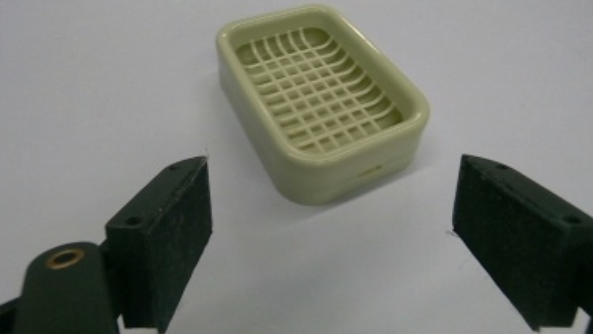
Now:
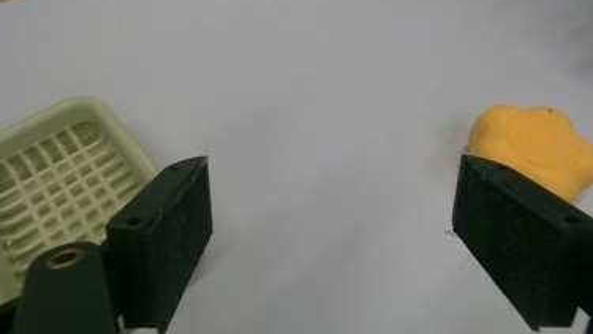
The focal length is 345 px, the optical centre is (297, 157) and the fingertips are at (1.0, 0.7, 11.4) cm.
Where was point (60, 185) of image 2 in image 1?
[297, 70]
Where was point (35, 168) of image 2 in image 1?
[274, 54]
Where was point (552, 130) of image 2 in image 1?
out of view
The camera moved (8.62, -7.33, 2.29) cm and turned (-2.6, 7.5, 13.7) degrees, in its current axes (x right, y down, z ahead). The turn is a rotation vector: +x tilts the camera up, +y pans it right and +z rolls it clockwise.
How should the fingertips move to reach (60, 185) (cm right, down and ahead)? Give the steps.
Match in image 1: (297, 70)
Lens distortion: small
Corrected for the turn = (297, 70) rotated by (2.6, -7.5, -13.7) degrees = (229, 60)
Disparity in x = 229 - 60 = 169 px
Pixels from centre = 229 - 297 = -68 px
Depth = (focal length * move right - pixels from centre * move ahead) / disparity = (345 * 8.62 - (-68) * 2.29) / 169 = (2973.9 - (-155.72)) / 169 = 3129.62 / 169 = 18.5 cm
Right of the camera ≈ -12.9 cm
Down from the camera ≈ 1.6 cm
Offset = (right, down, depth) - fingertips = (-12.9, 1.6, 18.5) - (1.0, 0.7, 11.4) = (-13.9, 0.9, 7.1) cm
Would the fingertips close on that exact spot? no
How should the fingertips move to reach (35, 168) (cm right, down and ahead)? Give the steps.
Match in image 1: (274, 54)
Lens distortion: small
Corrected for the turn = (274, 54) rotated by (2.6, -7.5, -13.7) degrees = (201, 49)
Disparity in x = 201 - 35 = 166 px
Pixels from centre = 201 - 297 = -96 px
Depth = (focal length * move right - pixels from centre * move ahead) / disparity = (345 * 8.62 - (-96) * 2.29) / 166 = (2973.9 - (-219.84)) / 166 = 3193.74 / 166 = 19.2 cm
Right of the camera ≈ -14.8 cm
Down from the camera ≈ 0.6 cm
Offset = (right, down, depth) - fingertips = (-14.8, 0.6, 19.2) - (1.0, 0.7, 11.4) = (-15.8, -0.1, 7.8) cm
Would the fingertips close on that exact spot? no
